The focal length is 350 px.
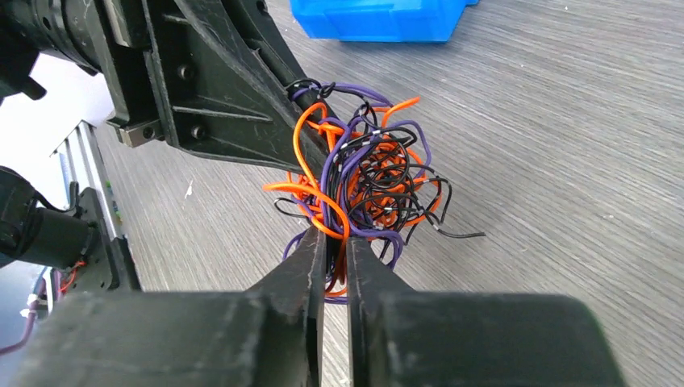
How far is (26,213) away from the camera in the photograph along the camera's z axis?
0.36 meters

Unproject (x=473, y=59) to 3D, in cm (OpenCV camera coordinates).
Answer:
(10.6, -11.0, 28.3)

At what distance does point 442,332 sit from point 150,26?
6.31 inches

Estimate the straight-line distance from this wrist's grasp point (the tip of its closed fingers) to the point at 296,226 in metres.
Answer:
0.15

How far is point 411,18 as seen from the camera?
26.8cm

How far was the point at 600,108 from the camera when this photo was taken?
0.726 ft

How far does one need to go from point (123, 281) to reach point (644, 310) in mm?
441

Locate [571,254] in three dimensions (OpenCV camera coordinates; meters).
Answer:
(0.130, 0.034, 0.197)

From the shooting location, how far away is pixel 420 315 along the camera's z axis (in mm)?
33

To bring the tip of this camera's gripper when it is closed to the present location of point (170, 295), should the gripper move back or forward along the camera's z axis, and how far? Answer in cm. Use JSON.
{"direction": "back", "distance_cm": 11.5}

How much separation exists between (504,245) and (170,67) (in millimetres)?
206

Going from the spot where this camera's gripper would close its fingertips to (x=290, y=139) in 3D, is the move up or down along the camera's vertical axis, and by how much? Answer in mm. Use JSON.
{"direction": "up", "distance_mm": 42}

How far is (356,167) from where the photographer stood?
146 millimetres

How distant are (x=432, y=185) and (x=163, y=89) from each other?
18.1cm

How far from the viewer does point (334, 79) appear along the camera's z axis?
35.2 cm

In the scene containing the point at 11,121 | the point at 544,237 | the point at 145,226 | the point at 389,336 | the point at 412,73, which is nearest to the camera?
the point at 389,336

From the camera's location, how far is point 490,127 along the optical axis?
25.1cm

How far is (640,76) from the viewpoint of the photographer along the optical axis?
0.715ft

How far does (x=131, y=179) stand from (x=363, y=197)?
42.8 centimetres

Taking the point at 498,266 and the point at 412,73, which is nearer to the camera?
the point at 498,266

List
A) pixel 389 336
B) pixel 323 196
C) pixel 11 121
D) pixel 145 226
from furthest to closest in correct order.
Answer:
pixel 11 121
pixel 145 226
pixel 323 196
pixel 389 336

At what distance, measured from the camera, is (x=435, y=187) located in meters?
0.25

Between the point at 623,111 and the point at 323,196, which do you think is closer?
the point at 323,196

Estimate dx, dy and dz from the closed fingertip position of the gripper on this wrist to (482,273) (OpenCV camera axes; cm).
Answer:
(8.9, 3.2, 6.5)

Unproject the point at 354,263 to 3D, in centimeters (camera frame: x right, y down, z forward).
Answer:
(0.3, 2.0, 10.0)

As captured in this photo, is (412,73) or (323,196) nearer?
(323,196)

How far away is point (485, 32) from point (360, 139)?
0.694 feet
